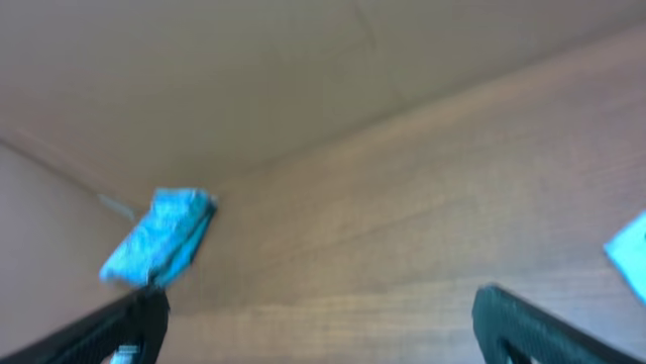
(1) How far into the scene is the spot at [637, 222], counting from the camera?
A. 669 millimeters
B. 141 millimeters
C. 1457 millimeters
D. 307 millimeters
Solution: D
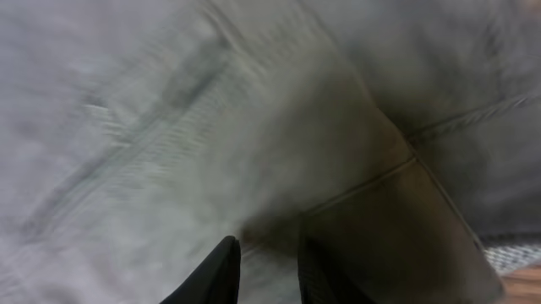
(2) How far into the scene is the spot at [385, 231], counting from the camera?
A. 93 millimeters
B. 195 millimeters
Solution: A
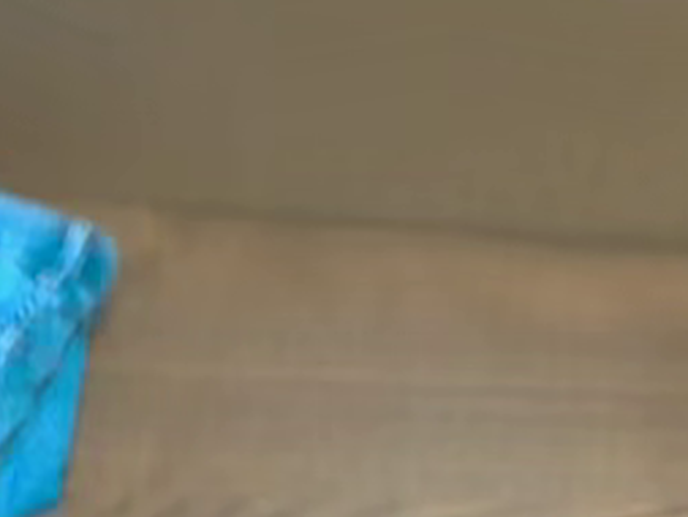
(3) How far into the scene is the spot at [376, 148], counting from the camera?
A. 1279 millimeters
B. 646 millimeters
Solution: B
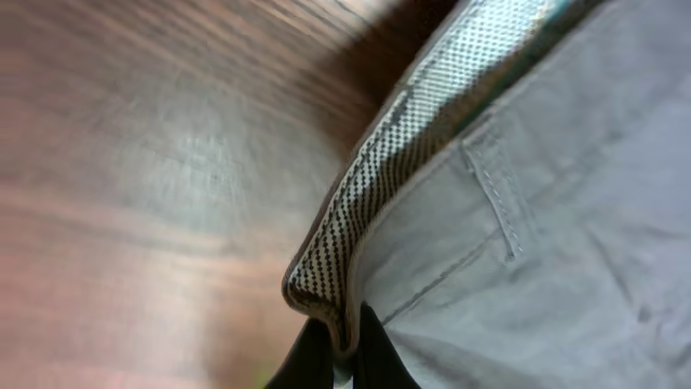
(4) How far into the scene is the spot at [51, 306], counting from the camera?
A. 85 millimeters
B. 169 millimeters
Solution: B
